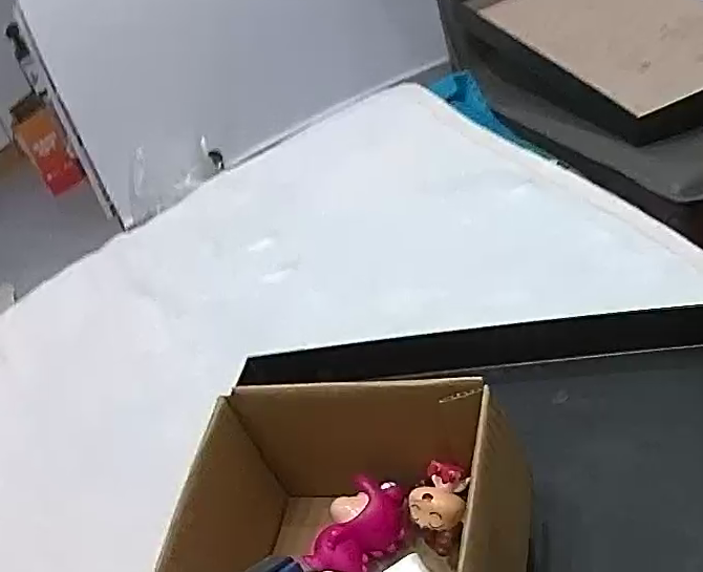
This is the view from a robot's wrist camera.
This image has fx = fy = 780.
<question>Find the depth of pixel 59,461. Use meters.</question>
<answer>0.616 meters.</answer>
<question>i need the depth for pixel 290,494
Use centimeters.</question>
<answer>47.9 centimeters.</answer>
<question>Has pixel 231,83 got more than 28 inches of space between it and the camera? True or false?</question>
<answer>True.</answer>
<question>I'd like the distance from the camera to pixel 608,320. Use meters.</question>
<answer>0.472 meters.</answer>
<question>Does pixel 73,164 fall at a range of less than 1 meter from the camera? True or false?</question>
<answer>False.</answer>
